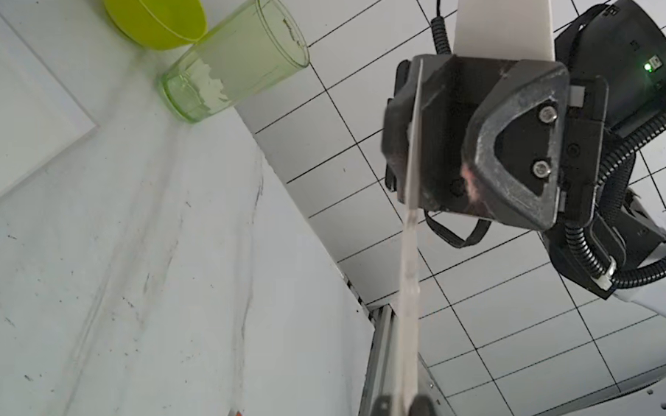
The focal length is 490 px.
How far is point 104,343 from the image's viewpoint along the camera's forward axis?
0.37 metres

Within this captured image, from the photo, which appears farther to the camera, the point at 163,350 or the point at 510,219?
the point at 163,350

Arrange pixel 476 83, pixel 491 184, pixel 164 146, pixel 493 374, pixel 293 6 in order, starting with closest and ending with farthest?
pixel 491 184 < pixel 476 83 < pixel 164 146 < pixel 293 6 < pixel 493 374

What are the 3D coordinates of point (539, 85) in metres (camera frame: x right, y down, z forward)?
(0.078, -0.043, 0.176)

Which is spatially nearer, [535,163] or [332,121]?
[535,163]

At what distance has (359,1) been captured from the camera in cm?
62.3

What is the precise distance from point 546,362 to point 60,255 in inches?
27.19

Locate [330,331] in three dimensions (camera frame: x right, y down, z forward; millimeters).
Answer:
(2, 136, 628)

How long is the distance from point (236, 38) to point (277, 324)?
0.895 feet

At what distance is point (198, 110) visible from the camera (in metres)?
0.53

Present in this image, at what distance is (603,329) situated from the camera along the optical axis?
73.9cm

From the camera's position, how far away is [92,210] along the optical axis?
0.40 m

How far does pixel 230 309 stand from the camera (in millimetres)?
488

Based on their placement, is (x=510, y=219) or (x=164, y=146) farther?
(x=164, y=146)

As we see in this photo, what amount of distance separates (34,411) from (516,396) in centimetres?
70.1

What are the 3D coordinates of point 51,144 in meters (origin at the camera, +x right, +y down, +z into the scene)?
(-0.202, -0.046, 0.385)

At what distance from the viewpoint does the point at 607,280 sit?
0.30m

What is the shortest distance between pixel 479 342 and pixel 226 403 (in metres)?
0.47

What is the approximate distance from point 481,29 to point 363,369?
20.45 inches

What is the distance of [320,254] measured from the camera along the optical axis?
0.68m

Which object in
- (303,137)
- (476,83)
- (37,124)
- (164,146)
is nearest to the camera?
(476,83)

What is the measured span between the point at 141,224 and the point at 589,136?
35.3cm

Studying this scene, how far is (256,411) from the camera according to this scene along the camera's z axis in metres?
0.47
